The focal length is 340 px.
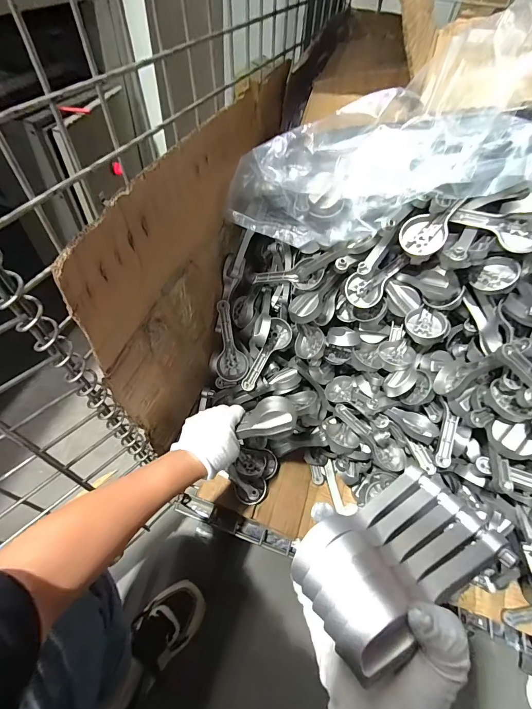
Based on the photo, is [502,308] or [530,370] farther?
[502,308]

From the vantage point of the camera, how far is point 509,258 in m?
0.456

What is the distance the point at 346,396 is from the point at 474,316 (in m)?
0.237

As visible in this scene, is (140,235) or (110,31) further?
(110,31)

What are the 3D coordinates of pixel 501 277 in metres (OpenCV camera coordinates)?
(0.319, -0.105, 0.455)

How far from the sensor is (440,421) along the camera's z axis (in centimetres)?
51.7

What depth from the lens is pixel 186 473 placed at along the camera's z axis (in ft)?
1.289

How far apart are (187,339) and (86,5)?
0.788 meters

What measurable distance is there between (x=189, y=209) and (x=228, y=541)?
634mm

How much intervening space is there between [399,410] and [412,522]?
0.317 metres

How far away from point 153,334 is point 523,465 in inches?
21.09

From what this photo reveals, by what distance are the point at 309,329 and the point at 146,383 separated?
0.945 feet

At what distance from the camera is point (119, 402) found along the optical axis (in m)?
0.393

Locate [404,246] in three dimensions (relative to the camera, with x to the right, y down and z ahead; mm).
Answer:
(195, -152, 472)

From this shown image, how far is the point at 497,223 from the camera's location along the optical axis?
447mm

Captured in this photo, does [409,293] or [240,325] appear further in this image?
[240,325]

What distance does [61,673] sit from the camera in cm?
31.0

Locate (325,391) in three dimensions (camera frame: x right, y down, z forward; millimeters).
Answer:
(109, 68, 618)

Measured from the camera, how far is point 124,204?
0.311 meters

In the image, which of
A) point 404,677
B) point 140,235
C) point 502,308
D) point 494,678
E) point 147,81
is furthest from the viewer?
point 147,81

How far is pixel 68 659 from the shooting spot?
31.3 centimetres

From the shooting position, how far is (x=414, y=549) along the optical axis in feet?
0.775

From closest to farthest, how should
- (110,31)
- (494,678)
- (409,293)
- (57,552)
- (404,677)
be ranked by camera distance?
(404,677) → (57,552) → (409,293) → (494,678) → (110,31)
